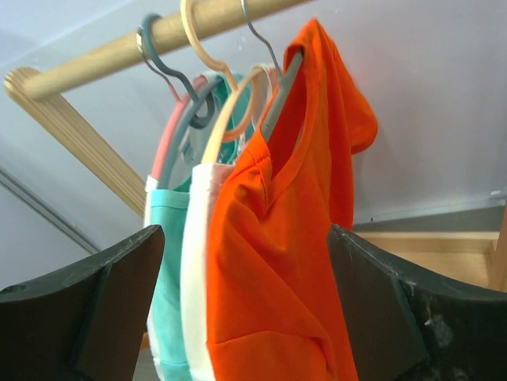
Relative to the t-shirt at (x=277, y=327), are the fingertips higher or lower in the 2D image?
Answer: The fingertips are higher in the 2D image.
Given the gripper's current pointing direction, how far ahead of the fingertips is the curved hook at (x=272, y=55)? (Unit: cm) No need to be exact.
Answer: 41 centimetres from the fingertips.
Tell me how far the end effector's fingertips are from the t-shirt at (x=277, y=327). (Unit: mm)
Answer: Looks like 131 millimetres.
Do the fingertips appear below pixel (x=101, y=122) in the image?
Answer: Yes.
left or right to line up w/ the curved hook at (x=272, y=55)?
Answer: Looks like right.
